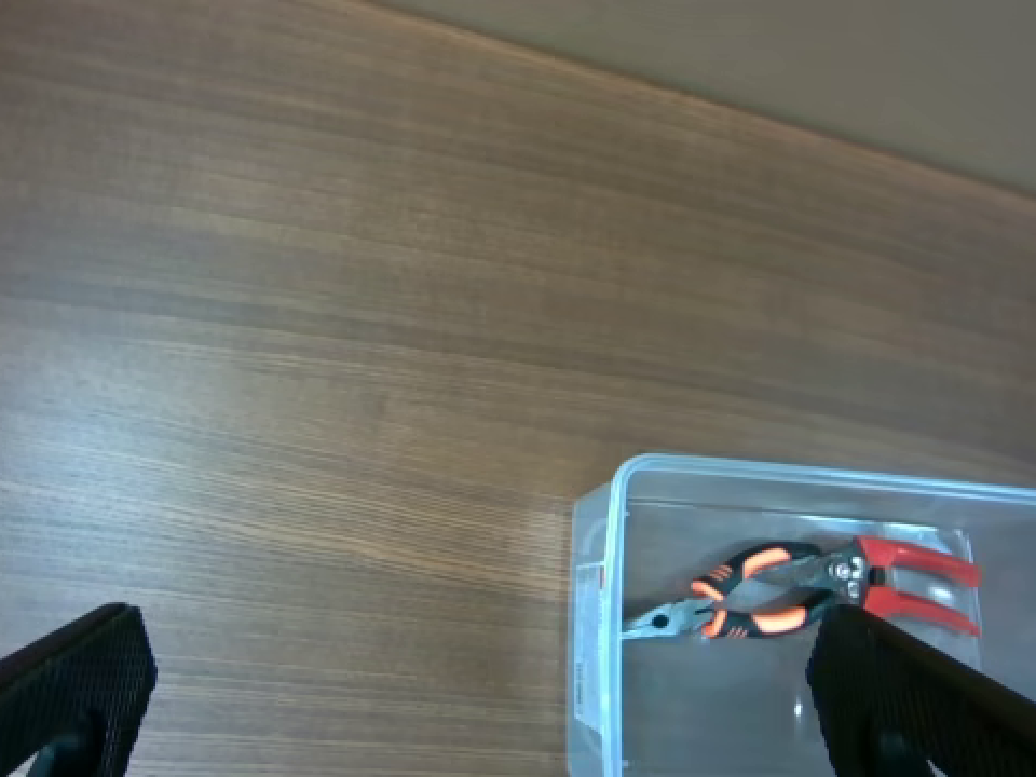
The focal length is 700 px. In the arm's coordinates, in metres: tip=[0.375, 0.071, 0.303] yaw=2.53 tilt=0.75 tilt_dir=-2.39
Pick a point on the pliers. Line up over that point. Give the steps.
Pliers: pixel (842, 575)
Going straight down, the gripper lands at: (381, 597)
Gap right in the picture: about 0.284 m
Gap up in the picture: about 0.013 m
Picture right, in the arm's axes = (cos(yaw), sin(yaw)) = (cos(2.53), sin(2.53)) = (-0.819, 0.574)
Picture up, in the arm's axes = (-sin(yaw), cos(yaw)) = (-0.574, -0.819)
Move = gap right * picture right + gap up * picture up = 0.284 * (-0.819, 0.574) + 0.013 * (-0.574, -0.819) = (-0.240, 0.152) m
New position = tip + move = (0.375, 0.071) + (-0.240, 0.152) = (0.135, 0.223) m
Length of the move = sqrt((-0.240)^2 + 0.152^2) = 0.284 m
Already lined up (within 0.02 m)? 0.284 >= 0.02, so no
